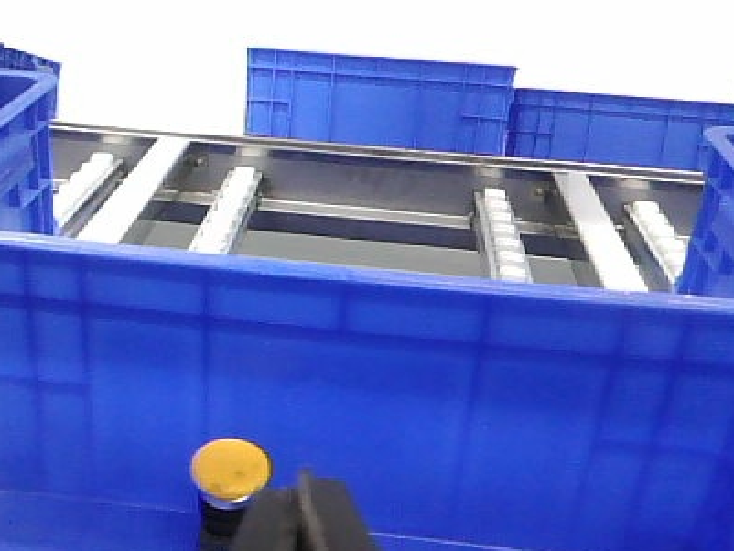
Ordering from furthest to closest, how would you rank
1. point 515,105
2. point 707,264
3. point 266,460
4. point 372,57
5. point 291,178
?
point 515,105
point 372,57
point 291,178
point 707,264
point 266,460

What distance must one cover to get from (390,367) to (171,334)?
0.365 ft

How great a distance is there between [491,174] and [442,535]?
0.550m

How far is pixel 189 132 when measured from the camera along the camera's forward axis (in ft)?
3.249

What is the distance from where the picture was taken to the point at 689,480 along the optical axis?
0.459m

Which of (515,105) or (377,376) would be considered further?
(515,105)

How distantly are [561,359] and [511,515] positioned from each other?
0.096 meters

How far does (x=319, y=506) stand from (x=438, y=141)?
1136 mm

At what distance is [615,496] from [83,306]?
11.28 inches

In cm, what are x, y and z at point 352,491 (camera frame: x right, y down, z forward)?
(-0.8, 11.6, 47.6)

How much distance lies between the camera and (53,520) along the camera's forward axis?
1.563 ft

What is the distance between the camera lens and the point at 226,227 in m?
0.850

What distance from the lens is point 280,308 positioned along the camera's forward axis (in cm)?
43.3

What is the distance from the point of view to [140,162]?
0.902 metres

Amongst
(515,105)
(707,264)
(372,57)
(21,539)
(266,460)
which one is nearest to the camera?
(266,460)

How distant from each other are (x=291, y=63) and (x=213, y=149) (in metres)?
0.275

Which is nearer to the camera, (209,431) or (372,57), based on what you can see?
(209,431)

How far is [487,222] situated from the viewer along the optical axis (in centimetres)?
91.8

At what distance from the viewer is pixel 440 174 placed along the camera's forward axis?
102.2cm

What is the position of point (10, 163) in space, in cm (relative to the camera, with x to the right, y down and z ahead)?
(-25.0, -7.8, 61.7)

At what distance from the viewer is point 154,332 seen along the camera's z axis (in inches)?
17.48

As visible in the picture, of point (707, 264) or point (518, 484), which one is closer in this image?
point (518, 484)

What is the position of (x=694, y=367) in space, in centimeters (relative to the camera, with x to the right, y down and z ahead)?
(15.2, 4.3, 43.3)
